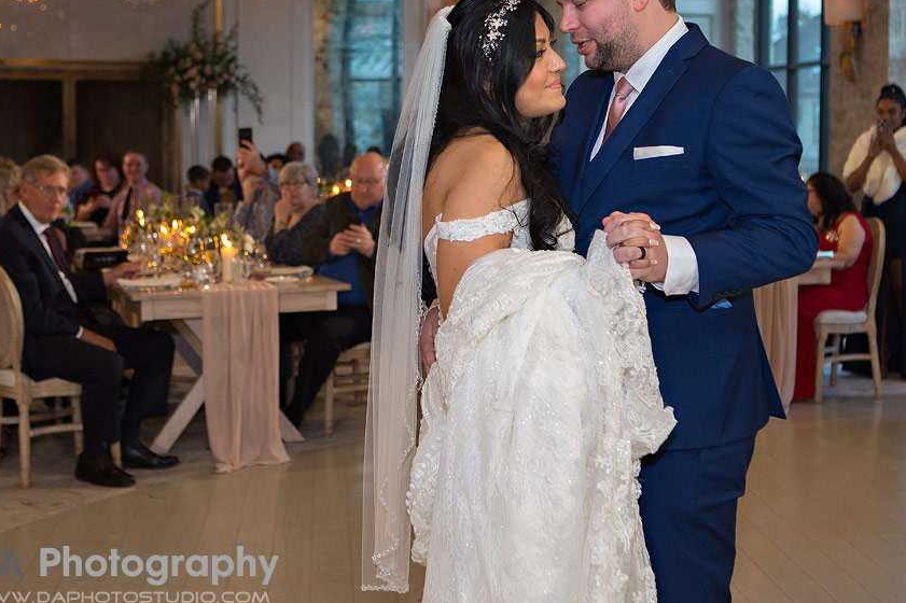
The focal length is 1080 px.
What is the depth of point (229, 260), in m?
5.523
